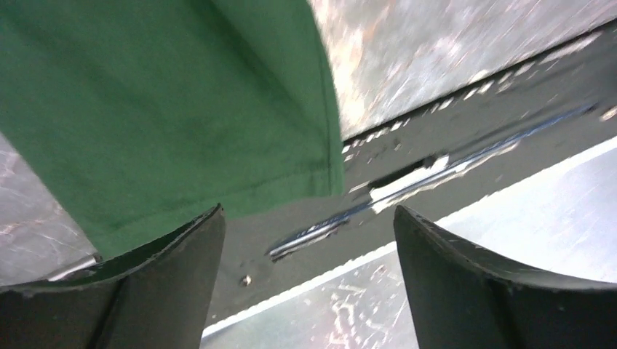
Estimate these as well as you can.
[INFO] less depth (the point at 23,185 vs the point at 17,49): The point at 17,49.
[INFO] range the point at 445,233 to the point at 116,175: 193 mm.
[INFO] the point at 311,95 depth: 200 mm.
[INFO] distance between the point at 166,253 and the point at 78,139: 137 mm.
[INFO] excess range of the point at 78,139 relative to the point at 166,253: 90 mm.
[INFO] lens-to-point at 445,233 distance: 109 mm.
